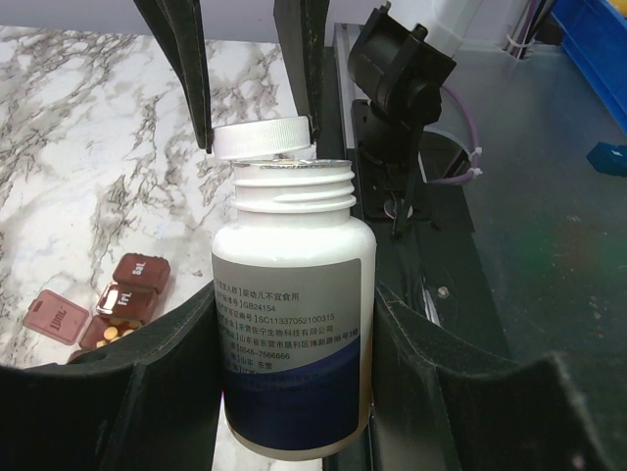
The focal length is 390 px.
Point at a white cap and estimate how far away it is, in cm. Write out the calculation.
Pixel: (260, 139)
Edge pixels: (214, 144), (308, 134)
Size in pixels = sqrt((308 - 214)**2 + (144 - 134)**2) = 95 px
Physical size ~ 3.5 cm
Distance = focal length * physical size / size in pixels = 390 * 3.5 / 95 = 14.4 cm
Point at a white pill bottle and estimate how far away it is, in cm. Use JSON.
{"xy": [295, 259], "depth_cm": 9.6}
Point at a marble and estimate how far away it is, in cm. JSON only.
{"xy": [108, 177], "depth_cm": 40.2}
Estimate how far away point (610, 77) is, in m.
0.542
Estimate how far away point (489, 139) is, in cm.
48.5
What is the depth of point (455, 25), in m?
0.310
